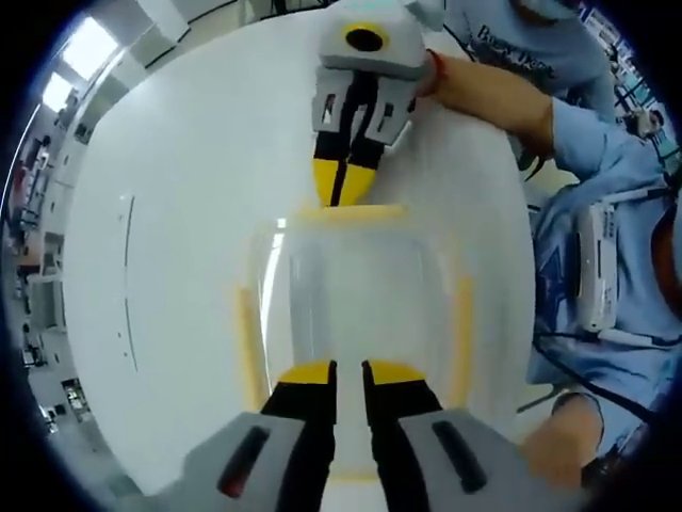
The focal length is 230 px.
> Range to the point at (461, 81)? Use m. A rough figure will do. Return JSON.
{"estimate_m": 0.18}
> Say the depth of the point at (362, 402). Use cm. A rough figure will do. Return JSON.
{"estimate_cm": 19}
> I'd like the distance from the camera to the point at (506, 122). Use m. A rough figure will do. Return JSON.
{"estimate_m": 0.20}
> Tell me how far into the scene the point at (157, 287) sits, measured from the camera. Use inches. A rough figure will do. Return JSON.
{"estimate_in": 9}
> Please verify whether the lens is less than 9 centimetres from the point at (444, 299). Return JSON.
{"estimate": false}
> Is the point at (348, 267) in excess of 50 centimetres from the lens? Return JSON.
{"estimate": false}
